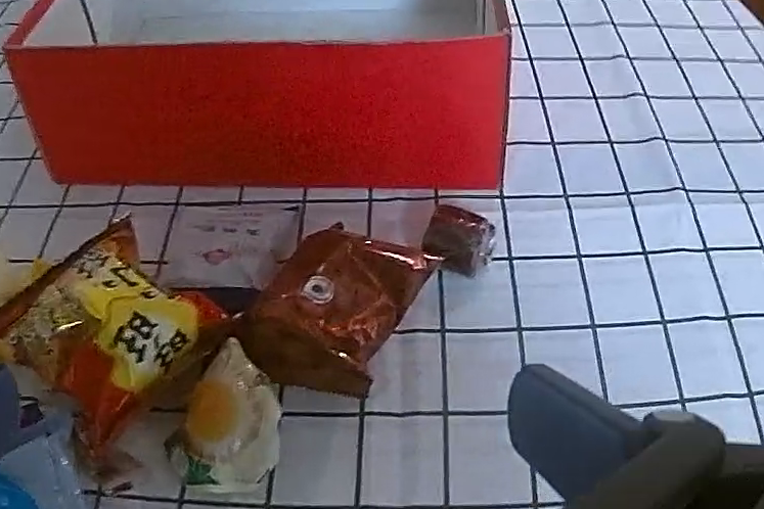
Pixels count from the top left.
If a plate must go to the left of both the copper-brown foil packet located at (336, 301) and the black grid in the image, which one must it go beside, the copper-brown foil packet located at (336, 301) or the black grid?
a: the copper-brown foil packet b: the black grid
a: the copper-brown foil packet
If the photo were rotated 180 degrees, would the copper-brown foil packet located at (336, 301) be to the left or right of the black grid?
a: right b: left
a: right
